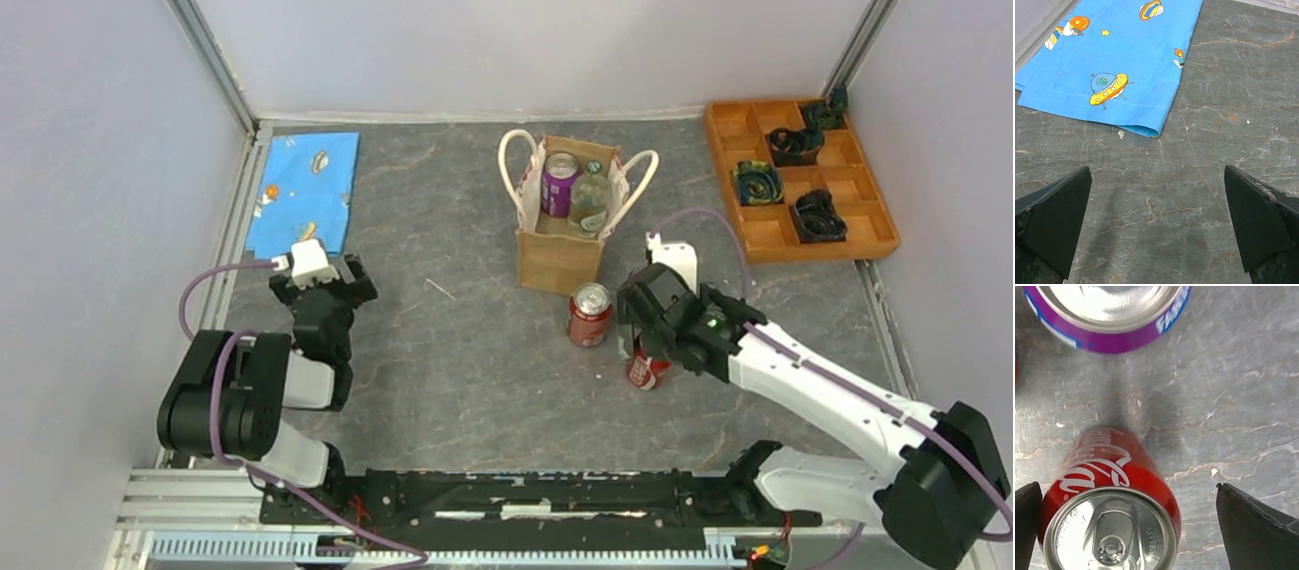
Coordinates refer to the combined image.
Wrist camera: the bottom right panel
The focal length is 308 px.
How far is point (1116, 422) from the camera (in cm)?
22.5
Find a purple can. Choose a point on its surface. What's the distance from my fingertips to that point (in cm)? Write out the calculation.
Where the fingertips would meet: pixel (1128, 494), depth ≈ 14.9 cm
Purple can: pixel (1109, 302), depth ≈ 10.1 cm
Forward = object depth - fingertip depth = 10.1 - 14.9 = -4.8 cm
Right of the fingertips ≈ -0.6 cm
Down from the fingertips ≈ -6.9 cm
Straight-line distance = sqrt(forward^2 + right^2 + down^2) = sqrt((-4.8)^2 + (-0.6)^2 + (-6.9)^2) = 8.4 cm
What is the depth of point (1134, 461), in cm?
13.7
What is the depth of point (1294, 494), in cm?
25.2
